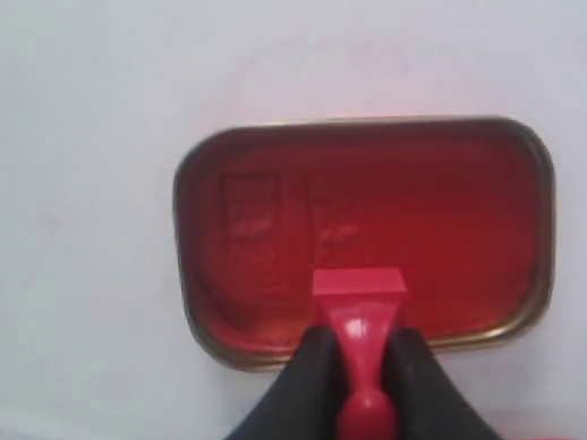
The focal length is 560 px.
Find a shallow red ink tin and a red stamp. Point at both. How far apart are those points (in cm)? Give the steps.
Shallow red ink tin: at (363, 216), depth: about 20.4 cm
Red stamp: at (357, 296), depth: about 11.3 cm
Gap in the image plane: about 2.1 cm
Depth gap = 20.4 - 11.3 = 9.1 cm
Straight-line distance = sqrt(gap in the image plane^2 + depth gap^2) = sqrt(2.1^2 + 9.1^2) = 9.3 cm
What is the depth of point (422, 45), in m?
0.208
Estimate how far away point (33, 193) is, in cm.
19.4
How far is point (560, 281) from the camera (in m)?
0.228
